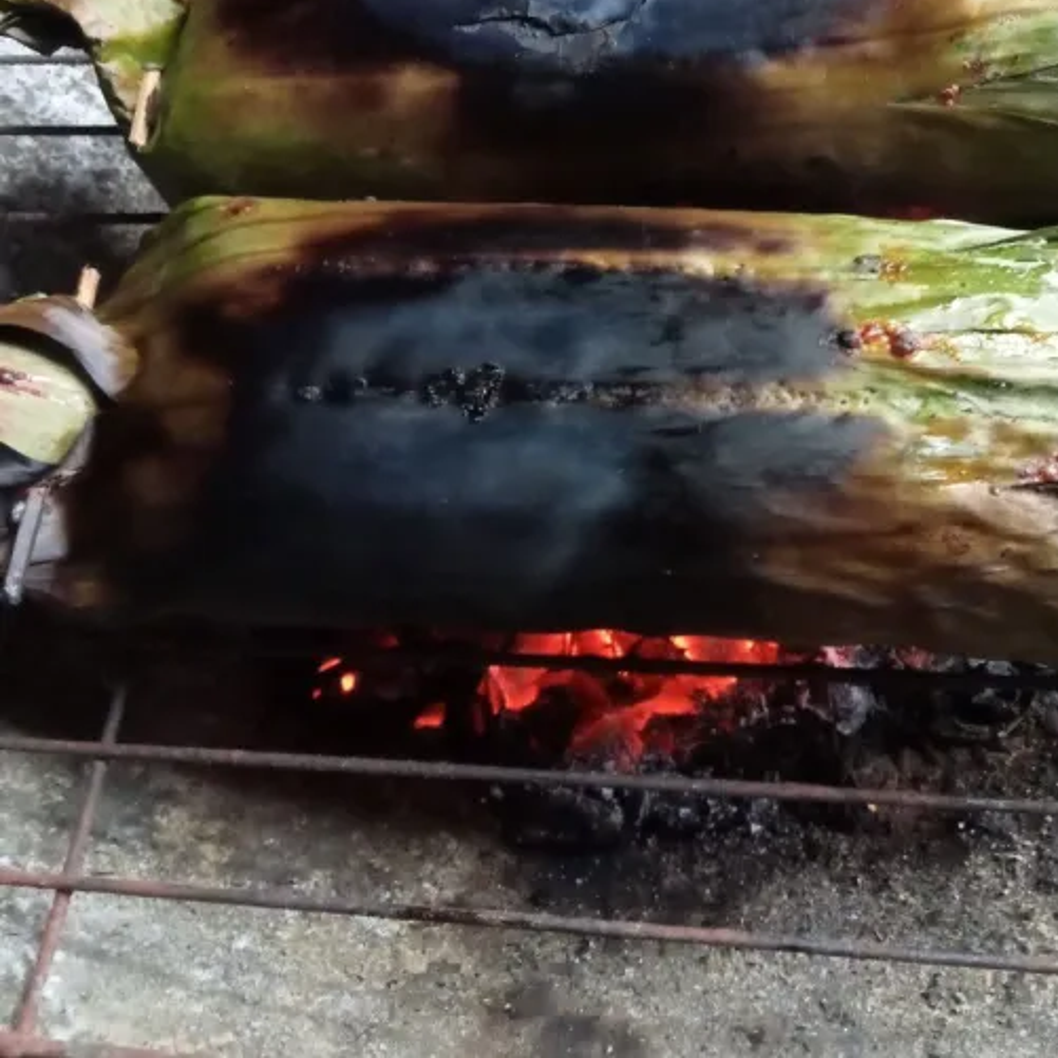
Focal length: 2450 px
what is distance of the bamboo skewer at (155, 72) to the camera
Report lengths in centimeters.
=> I'd say 73.6 cm.
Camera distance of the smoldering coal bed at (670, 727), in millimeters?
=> It's about 763 mm away.
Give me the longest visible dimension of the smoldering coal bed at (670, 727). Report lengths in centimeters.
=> Roughly 22.0 cm at its longest.
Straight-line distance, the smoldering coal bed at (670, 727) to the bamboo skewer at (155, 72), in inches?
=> About 10.0 in.
